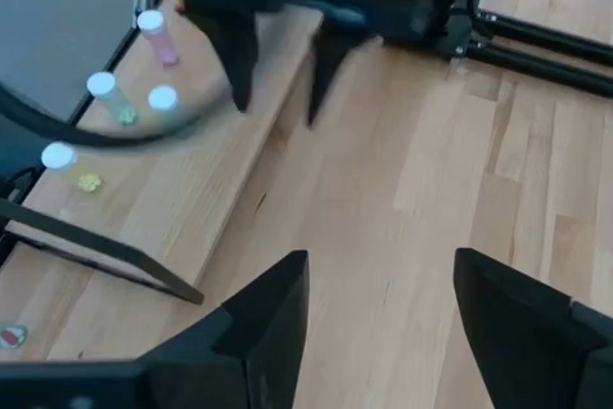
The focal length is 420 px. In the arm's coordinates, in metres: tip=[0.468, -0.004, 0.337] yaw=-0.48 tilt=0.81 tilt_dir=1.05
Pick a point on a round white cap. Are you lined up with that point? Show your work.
Round white cap: pixel (58, 157)
Where the gripper would land, going straight down: (340, 366)
Gap right in the picture: about -0.260 m
Gap up in the picture: about 0.162 m
Picture right, in the arm's axes = (cos(yaw), sin(yaw)) = (cos(-0.48), sin(-0.48)) = (0.887, -0.462)
Picture up, in the arm's axes = (-sin(yaw), cos(yaw)) = (0.462, 0.887)
Move = gap right * picture right + gap up * picture up = -0.260 * (0.887, -0.462) + 0.162 * (0.462, 0.887) = (-0.156, 0.264) m
Goal = tip + move = (0.468, -0.004) + (-0.156, 0.264) = (0.312, 0.260) m
Length of the move = sqrt((-0.156)^2 + 0.264^2) = 0.307 m
Lined up (within 0.02 m)? 0.307 >= 0.02, so no
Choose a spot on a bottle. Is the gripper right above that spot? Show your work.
Bottle: pixel (100, 84)
Where the gripper would land, going straight down: (340, 366)
Gap right in the picture: about -0.241 m
Gap up in the picture: about 0.241 m
Picture right, in the arm's axes = (cos(yaw), sin(yaw)) = (cos(-0.48), sin(-0.48)) = (0.887, -0.462)
Picture up, in the arm's axes = (-sin(yaw), cos(yaw)) = (0.462, 0.887)
Move = gap right * picture right + gap up * picture up = -0.241 * (0.887, -0.462) + 0.241 * (0.462, 0.887) = (-0.102, 0.325) m
Goal = tip + move = (0.468, -0.004) + (-0.102, 0.325) = (0.366, 0.321) m
Length of the move = sqrt((-0.102)^2 + 0.325^2) = 0.341 m
Lined up (within 0.02 m)? 0.341 >= 0.02, so no
